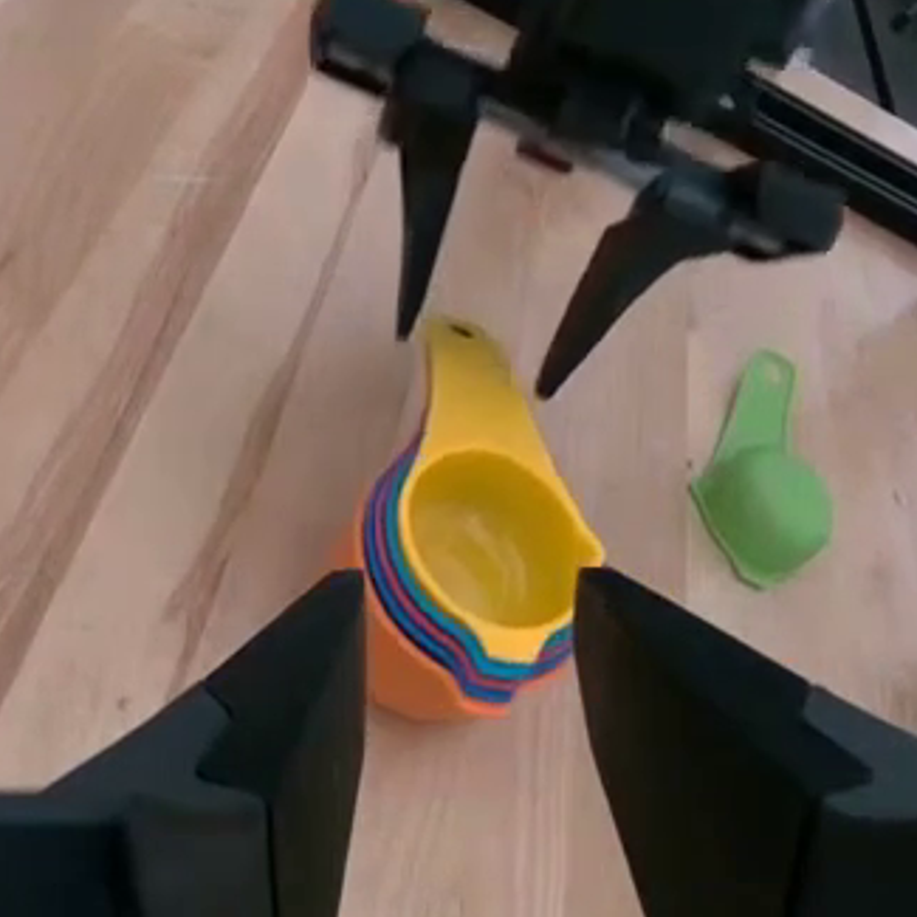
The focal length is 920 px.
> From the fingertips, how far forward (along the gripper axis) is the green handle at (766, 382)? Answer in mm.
356 millimeters.
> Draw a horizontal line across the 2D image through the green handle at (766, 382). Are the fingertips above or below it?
Below.
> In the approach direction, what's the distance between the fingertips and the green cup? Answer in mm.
266 millimeters.
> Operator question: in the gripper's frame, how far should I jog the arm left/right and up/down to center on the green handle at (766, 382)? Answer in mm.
Right by 189 millimeters / down by 78 millimeters.
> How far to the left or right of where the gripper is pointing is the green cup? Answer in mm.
Right by 154 millimeters.
